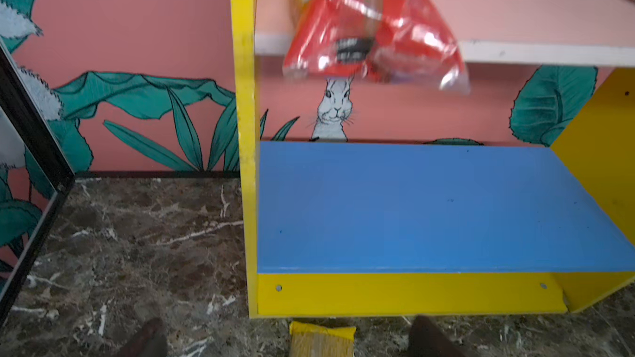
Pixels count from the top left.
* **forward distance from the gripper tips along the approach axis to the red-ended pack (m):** 0.079
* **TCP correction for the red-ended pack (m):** right: 0.037, then up: 0.071
